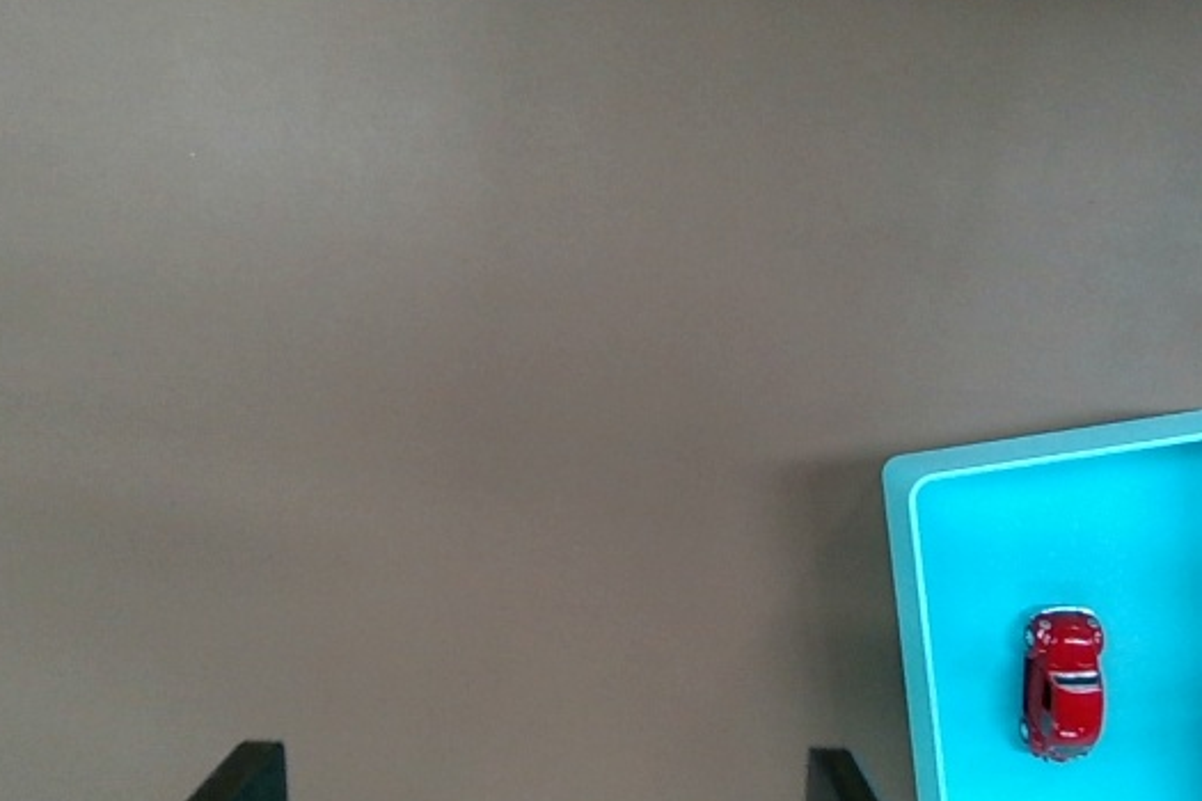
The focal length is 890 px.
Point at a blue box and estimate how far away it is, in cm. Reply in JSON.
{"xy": [1189, 527], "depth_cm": 58.5}
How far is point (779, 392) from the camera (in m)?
0.583
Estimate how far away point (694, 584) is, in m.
0.610
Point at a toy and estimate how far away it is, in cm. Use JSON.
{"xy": [1061, 722], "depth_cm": 57.3}
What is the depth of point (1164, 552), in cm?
59.0
